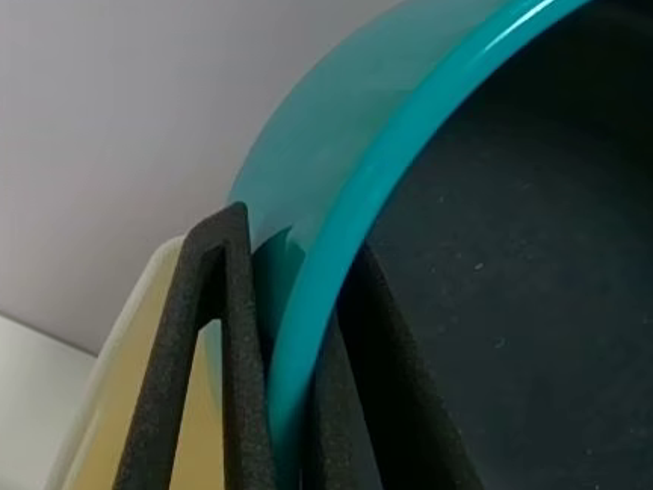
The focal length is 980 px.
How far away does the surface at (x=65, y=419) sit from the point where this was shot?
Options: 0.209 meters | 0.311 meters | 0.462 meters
0.311 meters
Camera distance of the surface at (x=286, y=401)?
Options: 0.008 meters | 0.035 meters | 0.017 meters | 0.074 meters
0.074 meters
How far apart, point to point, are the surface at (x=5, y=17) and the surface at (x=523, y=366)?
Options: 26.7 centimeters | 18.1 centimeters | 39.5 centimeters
18.1 centimeters
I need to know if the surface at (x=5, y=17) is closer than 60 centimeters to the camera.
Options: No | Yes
Yes
